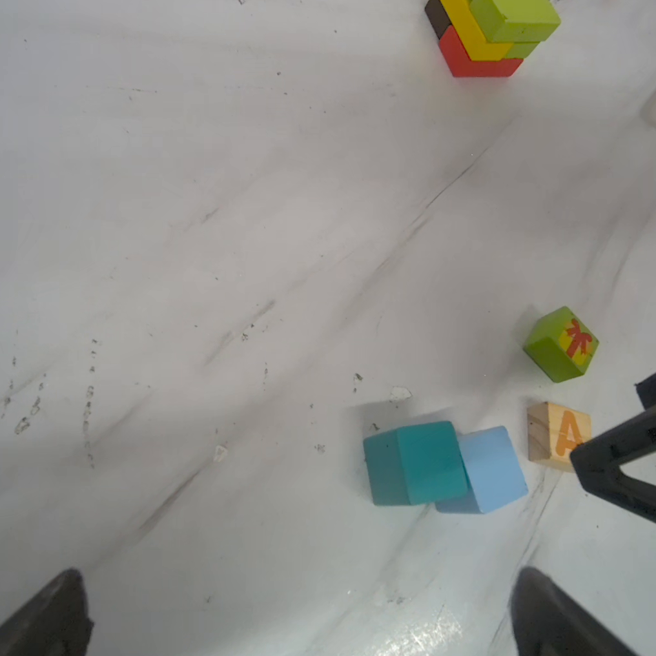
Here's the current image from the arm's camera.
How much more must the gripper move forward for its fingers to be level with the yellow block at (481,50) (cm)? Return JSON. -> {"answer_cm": 29.2}
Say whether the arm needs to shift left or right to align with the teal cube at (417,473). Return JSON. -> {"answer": "right"}
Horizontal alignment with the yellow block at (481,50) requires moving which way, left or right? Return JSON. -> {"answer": "right"}
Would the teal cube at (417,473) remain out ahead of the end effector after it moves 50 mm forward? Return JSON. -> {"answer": true}
